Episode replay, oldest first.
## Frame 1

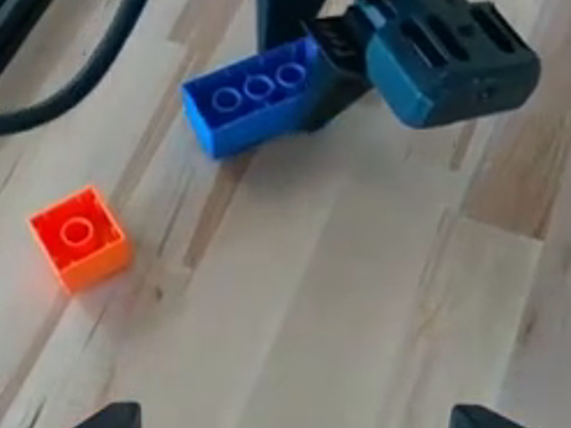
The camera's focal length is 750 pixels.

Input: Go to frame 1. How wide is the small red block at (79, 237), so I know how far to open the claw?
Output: about 3.3 cm
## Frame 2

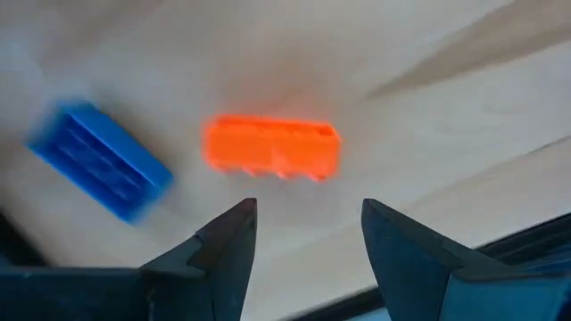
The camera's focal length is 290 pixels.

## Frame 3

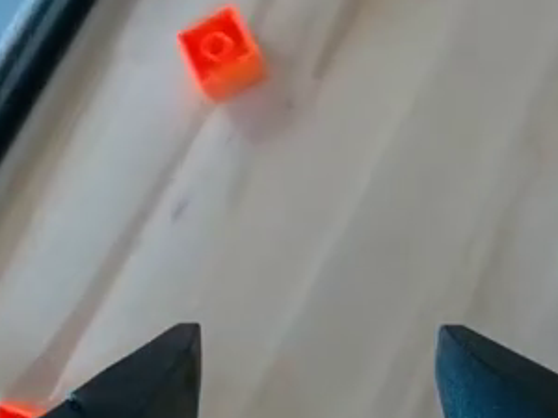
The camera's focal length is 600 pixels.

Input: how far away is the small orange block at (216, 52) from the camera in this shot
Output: about 28.1 cm
